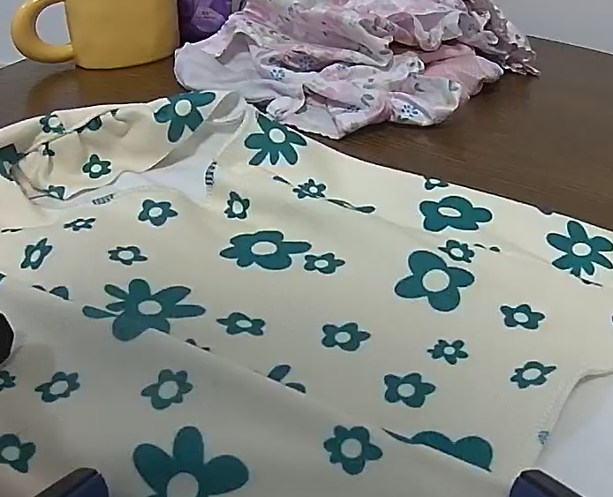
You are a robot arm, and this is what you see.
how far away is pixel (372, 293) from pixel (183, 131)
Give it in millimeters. ~141 millimeters
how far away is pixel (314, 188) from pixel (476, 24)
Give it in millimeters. ~230 millimeters
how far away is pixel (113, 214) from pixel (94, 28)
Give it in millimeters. ~313 millimeters
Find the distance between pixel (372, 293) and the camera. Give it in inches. ~9.1 inches
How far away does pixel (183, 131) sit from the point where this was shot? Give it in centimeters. ~31.9 centimeters
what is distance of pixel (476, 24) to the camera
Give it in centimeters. ~44.3 centimeters
